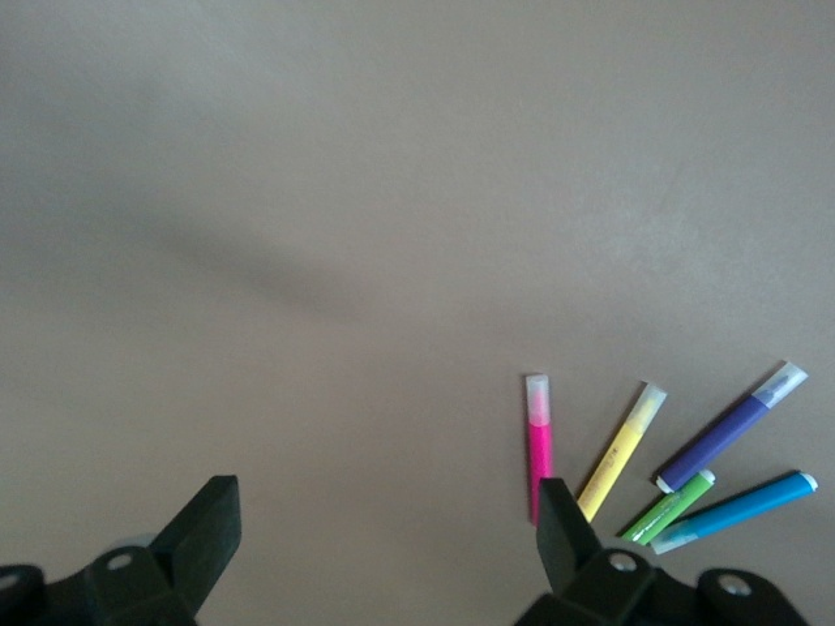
Input: Operator check: the pink marker left or right of TCP?
Output: right
